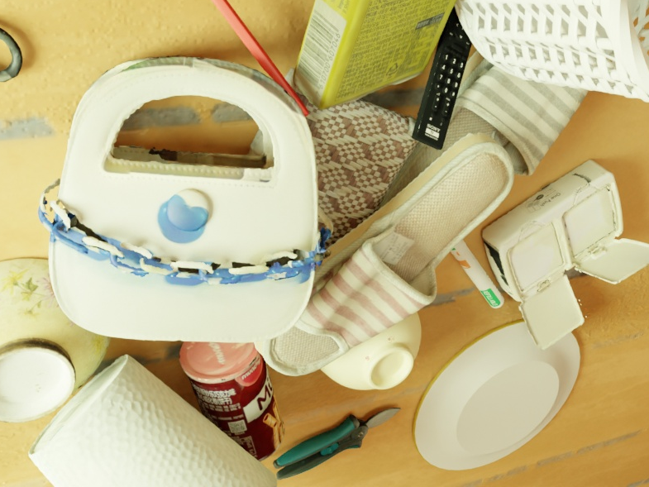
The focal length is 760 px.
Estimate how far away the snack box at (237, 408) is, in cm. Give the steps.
Edge pixels: (210, 342), (261, 460)
True span across the line of sight ≈ 11.5 cm
Apparent span = sqrt((261 - 210)^2 + (460 - 342)^2) = 129 px
Distance from the camera = focal length * true span / apparent span = 760 * 11.5 / 129 = 67.8 cm
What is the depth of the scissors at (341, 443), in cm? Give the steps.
Edge pixels: (276, 475), (398, 407)
True span across the line of sight ≈ 14.9 cm
Apparent span = sqrt((398 - 276)^2 + (475 - 407)^2) = 140 px
Distance from the camera = focal length * true span / apparent span = 760 * 14.9 / 140 = 80.9 cm
